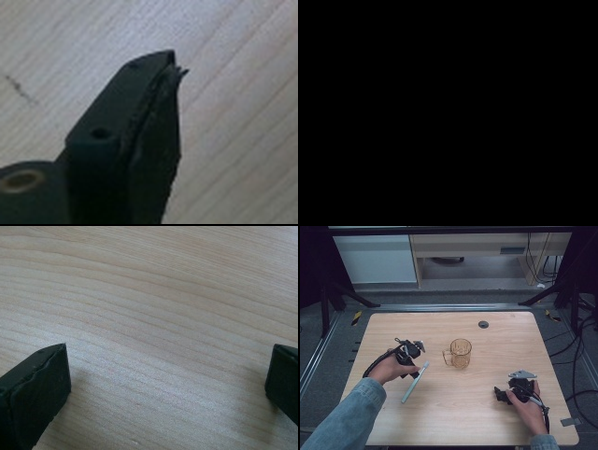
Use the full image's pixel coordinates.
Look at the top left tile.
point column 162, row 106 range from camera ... 91 mm
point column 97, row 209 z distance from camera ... 77 mm
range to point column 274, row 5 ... 159 mm
